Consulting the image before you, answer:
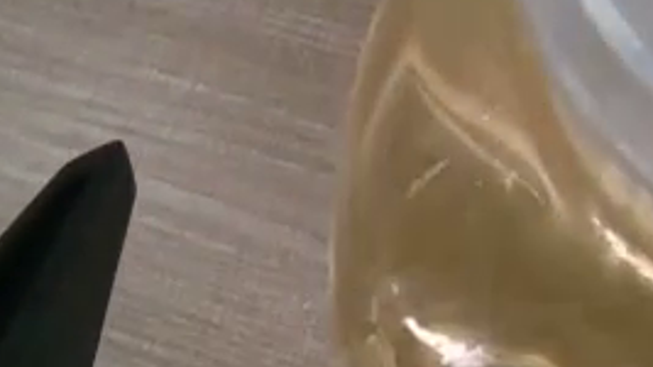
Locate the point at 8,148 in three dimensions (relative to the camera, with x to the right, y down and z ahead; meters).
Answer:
(-0.080, -0.009, 0.208)

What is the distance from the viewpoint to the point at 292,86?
20.8 centimetres

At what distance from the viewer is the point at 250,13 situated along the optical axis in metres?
0.215

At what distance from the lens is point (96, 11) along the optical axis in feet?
0.719

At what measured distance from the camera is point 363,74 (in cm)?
20.8

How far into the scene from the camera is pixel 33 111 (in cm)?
21.1

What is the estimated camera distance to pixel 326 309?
0.623 feet

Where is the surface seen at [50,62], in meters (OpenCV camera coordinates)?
(-0.072, -0.032, 0.215)

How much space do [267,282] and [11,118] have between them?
0.080 m

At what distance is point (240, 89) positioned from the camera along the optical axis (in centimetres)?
20.8

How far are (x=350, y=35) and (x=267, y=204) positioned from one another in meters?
0.051

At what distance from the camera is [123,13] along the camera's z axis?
0.716 feet

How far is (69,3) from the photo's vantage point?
221 millimetres

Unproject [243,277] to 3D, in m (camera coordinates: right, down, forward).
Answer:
(-0.019, 0.022, 0.192)
